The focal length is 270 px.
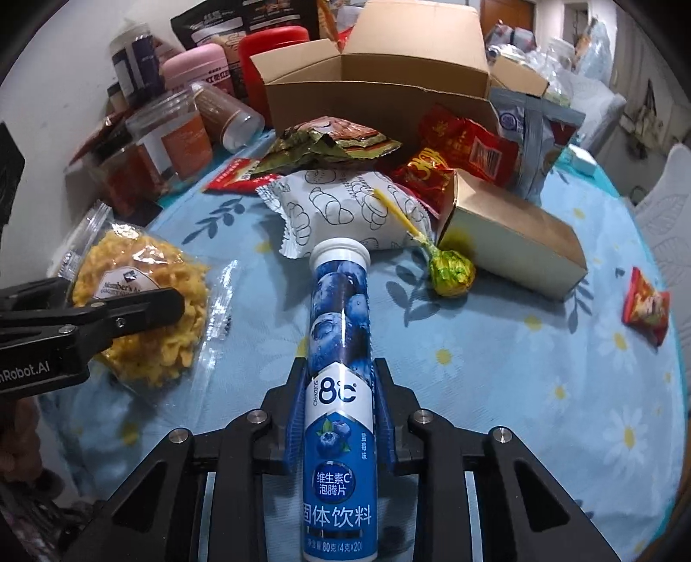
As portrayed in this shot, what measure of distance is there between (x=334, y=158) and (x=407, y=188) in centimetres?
6.0

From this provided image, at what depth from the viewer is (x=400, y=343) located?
0.132 m

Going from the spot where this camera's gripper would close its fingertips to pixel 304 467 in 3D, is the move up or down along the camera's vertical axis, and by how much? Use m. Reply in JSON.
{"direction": "down", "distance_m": 0.026}

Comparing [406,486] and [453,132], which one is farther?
[453,132]

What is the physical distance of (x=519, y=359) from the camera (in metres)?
0.119

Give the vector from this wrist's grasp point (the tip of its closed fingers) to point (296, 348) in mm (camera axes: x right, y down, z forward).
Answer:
(-23, -9, 5)

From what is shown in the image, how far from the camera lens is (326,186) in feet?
0.477

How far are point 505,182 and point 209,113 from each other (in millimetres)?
306

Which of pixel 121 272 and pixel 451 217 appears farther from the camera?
pixel 451 217

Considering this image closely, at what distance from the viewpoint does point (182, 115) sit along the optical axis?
0.186m

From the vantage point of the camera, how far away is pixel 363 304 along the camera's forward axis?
119 mm

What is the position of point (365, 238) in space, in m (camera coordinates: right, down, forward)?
(0.015, -0.032, 0.149)

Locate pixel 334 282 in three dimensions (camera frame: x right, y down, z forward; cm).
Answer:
(-0.3, -0.6, 12.0)

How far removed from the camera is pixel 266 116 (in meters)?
0.299

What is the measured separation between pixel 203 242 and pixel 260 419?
0.529ft

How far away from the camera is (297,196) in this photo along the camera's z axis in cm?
14.3

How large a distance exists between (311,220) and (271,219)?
0.251 ft

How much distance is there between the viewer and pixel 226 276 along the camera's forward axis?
165 millimetres

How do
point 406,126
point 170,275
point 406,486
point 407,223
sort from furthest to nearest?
1. point 406,126
2. point 407,223
3. point 170,275
4. point 406,486

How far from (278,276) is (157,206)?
18.4cm

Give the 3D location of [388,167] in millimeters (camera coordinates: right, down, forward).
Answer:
(39, -102, 194)

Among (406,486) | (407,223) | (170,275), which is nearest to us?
(406,486)

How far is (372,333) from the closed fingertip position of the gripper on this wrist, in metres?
0.024

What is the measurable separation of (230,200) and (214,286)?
4.00 inches

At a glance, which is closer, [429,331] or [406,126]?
[429,331]

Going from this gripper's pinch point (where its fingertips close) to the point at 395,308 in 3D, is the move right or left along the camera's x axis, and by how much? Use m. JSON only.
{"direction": "right", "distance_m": 0.030}

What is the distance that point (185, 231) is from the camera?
0.649ft
